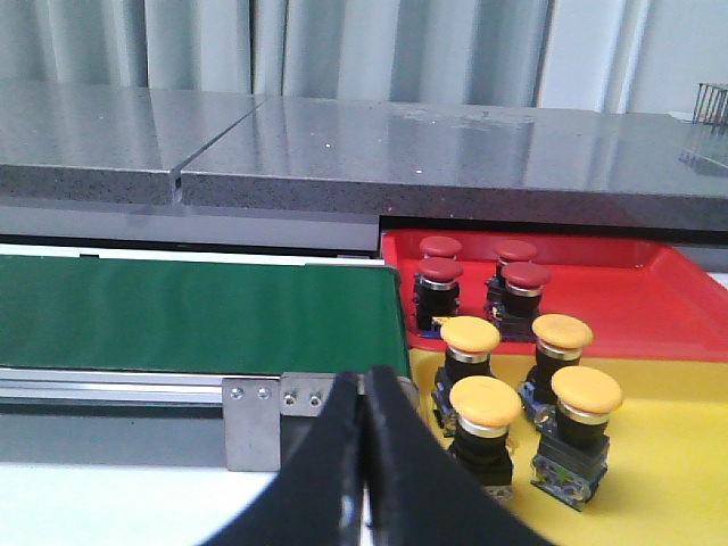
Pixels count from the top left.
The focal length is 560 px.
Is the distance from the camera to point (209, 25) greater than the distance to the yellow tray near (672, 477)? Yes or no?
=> yes
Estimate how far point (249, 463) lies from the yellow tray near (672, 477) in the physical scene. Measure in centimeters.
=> approx. 26.5 cm
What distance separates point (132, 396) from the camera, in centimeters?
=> approx. 32.7 cm
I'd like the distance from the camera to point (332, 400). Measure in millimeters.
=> approx. 97 mm
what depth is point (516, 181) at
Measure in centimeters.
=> approx. 63.2 cm
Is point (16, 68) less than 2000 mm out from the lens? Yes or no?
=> yes
